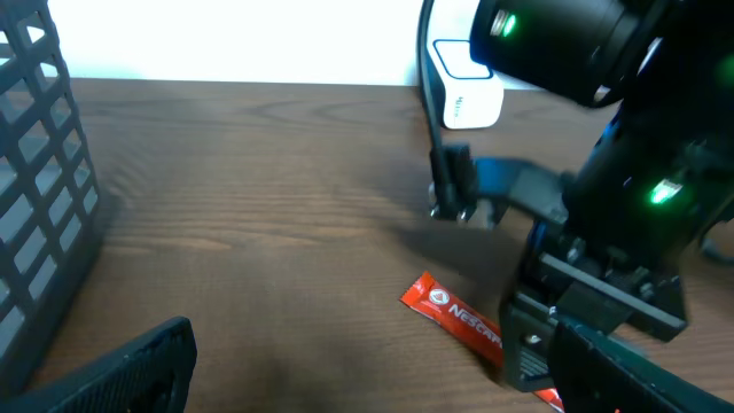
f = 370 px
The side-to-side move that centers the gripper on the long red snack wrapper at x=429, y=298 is 4.6 centimeters right.
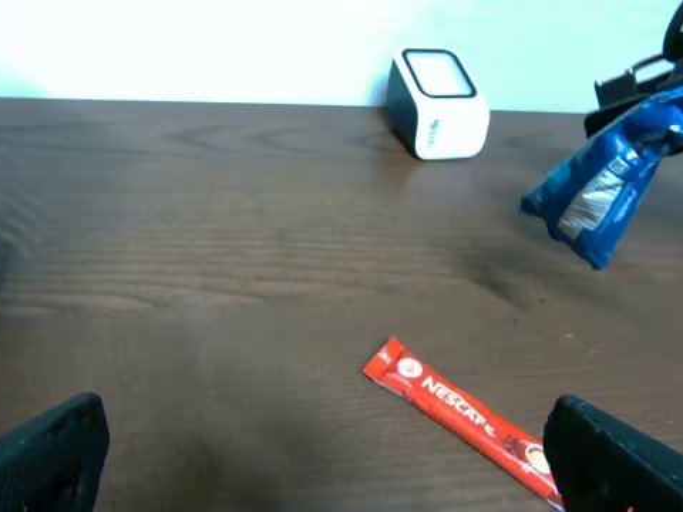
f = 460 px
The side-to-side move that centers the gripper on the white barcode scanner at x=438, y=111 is 12.0 centimeters right.
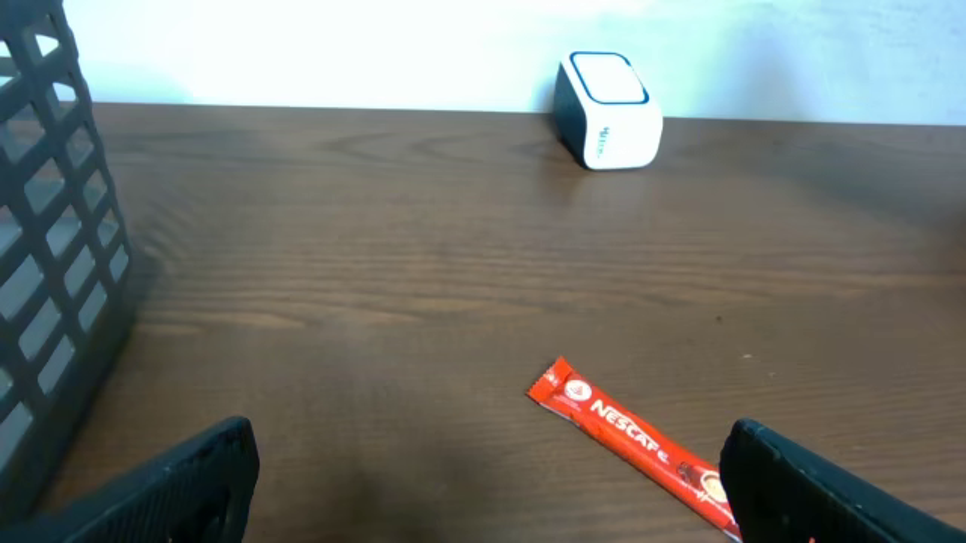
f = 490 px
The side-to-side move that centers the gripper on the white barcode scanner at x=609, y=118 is 12.0 centimeters right.
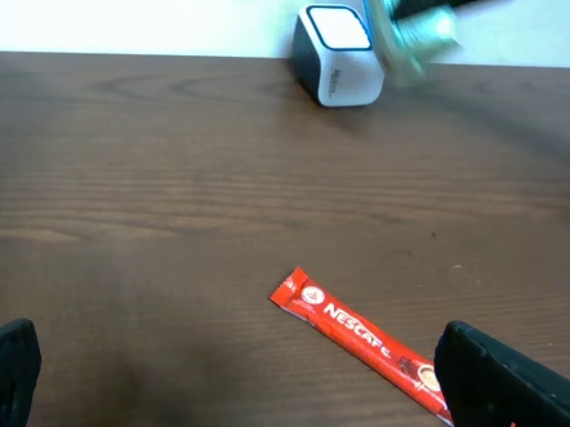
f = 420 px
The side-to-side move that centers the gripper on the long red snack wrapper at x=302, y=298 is 4.5 centimeters right.
